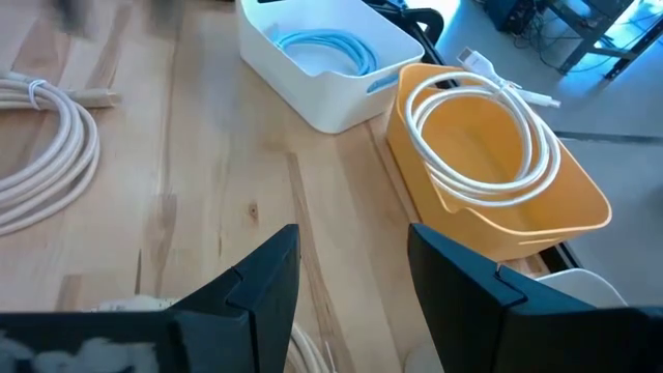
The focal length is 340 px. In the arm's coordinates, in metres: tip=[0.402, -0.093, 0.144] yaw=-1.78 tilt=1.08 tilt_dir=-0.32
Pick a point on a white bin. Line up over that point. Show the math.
White bin: at (310, 88)
Spot straight below the gripper: (300, 362)
Offset right in the picture ≈ -0.012 m (as if seen from straight overhead; perspective puts the point's pixel right of the landing spot)
Offset up in the picture ≈ 0.234 m
Picture right, in the arm's axes = (cos(yaw), sin(yaw)) = (cos(-1.78), sin(-1.78)) = (-0.208, -0.978)
Picture up, in the arm's axes = (-sin(yaw), cos(yaw)) = (0.978, -0.208)
Move = offset right × picture right + offset up × picture up = -0.012 × (-0.208, -0.978) + 0.234 × (0.978, -0.208) = (0.231, -0.037) m
Goal = tip + move = (0.402, -0.093) + (0.231, -0.037) = (0.633, -0.130) m
Distance to move = √(0.231² + (-0.037)²) = 0.234 m
Lined up already (within 0.02 m)? 0.234 ≥ 0.02, so no
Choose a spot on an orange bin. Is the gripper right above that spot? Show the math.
Orange bin: at (565, 211)
Spot straight below the gripper: (300, 362)
Offset right in the picture ≈ 0.215 m
Offset up in the picture ≈ 0.113 m
Picture right, in the arm's axes = (cos(yaw), sin(yaw)) = (cos(-1.78), sin(-1.78)) = (-0.208, -0.978)
Picture up, in the arm's axes = (-sin(yaw), cos(yaw)) = (0.978, -0.208)
Move = offset right × picture right + offset up × picture up = 0.215 × (-0.208, -0.978) + 0.113 × (0.978, -0.208) = (0.066, -0.234) m
Goal = tip + move = (0.402, -0.093) + (0.066, -0.234) = (0.468, -0.327) m
Distance to move = √(0.066² + (-0.234)²) = 0.243 m
Lined up (within 0.02 m)? 0.243 ≥ 0.02, so no
